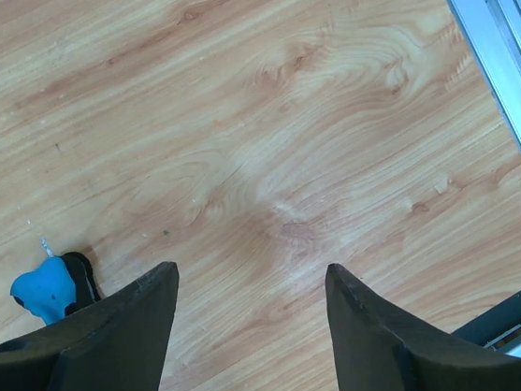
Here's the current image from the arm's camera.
Input: Determine whether the small blue-and-black eraser near (48, 288) lies to the right or left of the gripper in image coordinates.
Output: left
Input: Assess: does a 0.02 m forward motion of the gripper take the fingertips past the small blue-and-black eraser near (48, 288)?
Output: no
